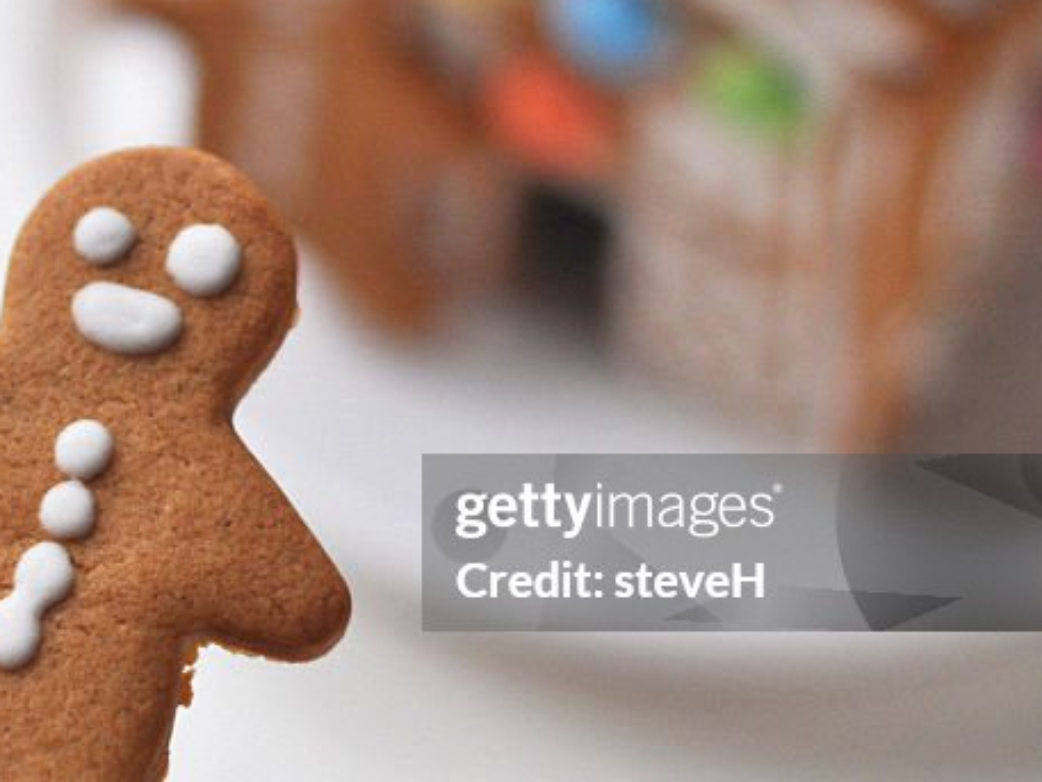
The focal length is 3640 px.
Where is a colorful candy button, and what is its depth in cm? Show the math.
Pixel: (552, 117)
Endpoints: (489, 76), (614, 163)
Size in the image = sqrt((614 - 489)^2 + (163 - 76)^2) = 152 px
Physical size ≈ 1.6 cm
Distance = focal length * physical size / size in the image = 3640 * 1.6 / 152 = 38.3 cm
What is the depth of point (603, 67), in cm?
36.9
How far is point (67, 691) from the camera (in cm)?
25.3
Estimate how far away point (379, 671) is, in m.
0.363
